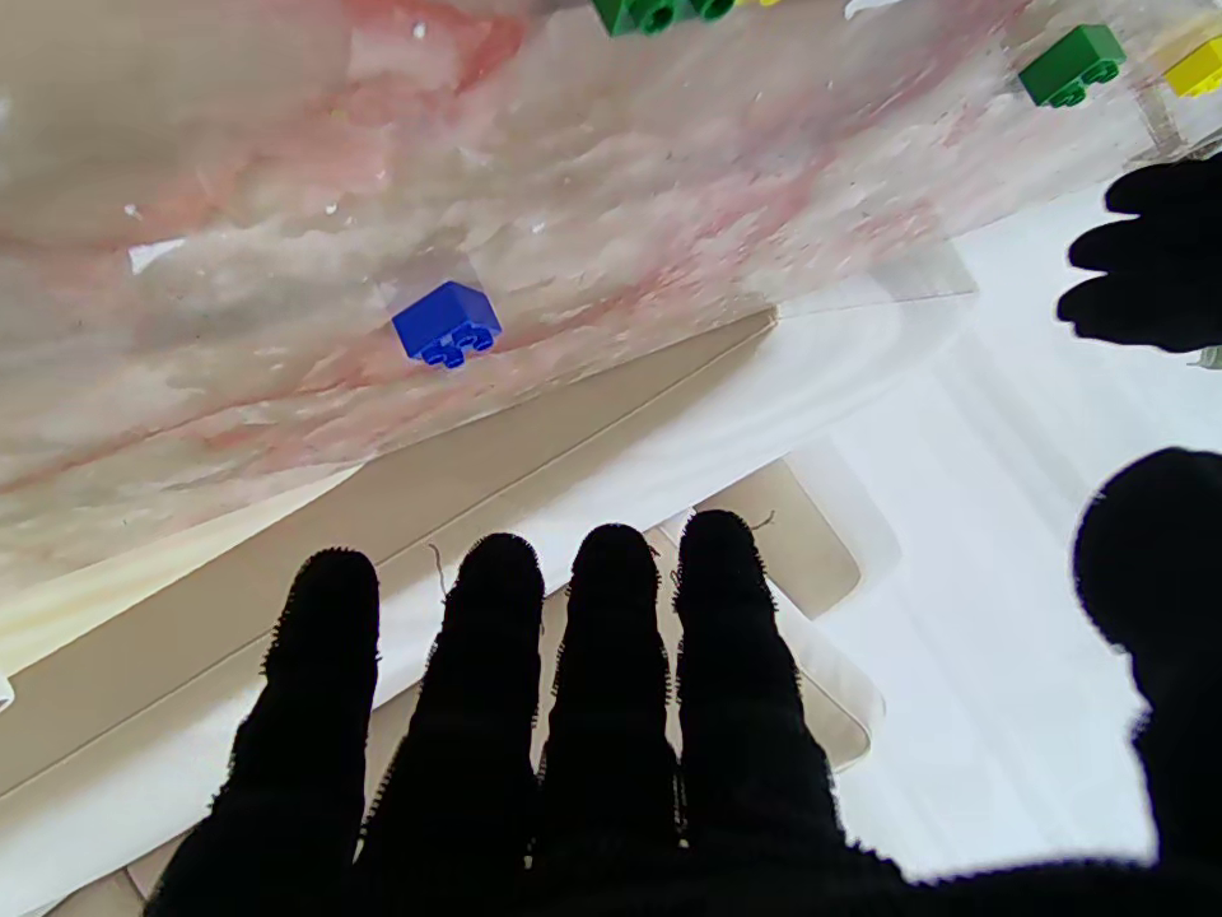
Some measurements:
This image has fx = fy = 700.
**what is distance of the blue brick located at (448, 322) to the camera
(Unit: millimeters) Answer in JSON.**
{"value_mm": 281}

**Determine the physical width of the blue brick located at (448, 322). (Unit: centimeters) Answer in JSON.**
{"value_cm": 2.8}

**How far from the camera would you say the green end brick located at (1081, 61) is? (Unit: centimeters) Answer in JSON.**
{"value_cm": 32.5}

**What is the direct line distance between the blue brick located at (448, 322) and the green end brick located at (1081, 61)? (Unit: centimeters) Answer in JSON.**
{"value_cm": 32.0}

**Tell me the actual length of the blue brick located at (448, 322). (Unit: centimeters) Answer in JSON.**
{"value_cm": 4.0}

